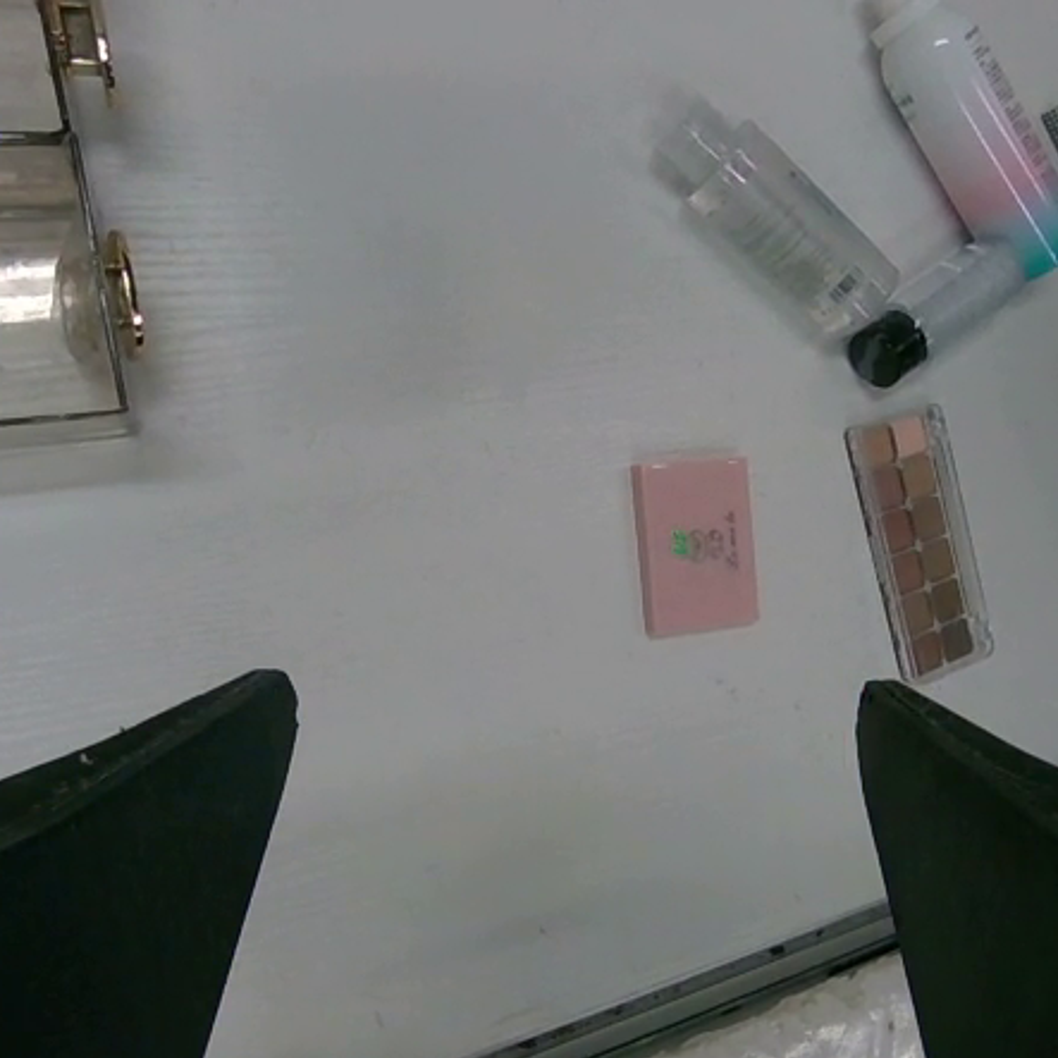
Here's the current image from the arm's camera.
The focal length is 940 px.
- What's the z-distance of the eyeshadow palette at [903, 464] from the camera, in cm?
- 44.8 cm
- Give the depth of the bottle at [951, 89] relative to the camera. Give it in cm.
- 41.2 cm
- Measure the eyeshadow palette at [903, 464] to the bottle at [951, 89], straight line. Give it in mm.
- 167 mm
